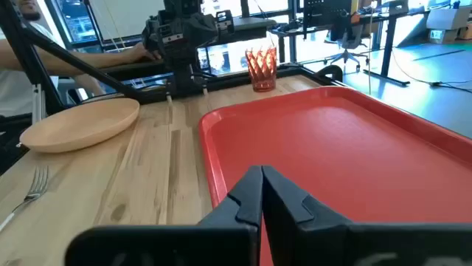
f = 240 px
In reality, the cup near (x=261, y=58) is 7.4cm wide.
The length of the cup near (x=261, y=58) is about 11.4cm.
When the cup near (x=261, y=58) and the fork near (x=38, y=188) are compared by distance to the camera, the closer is the fork.
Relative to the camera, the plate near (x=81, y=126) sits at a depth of 60.4cm.
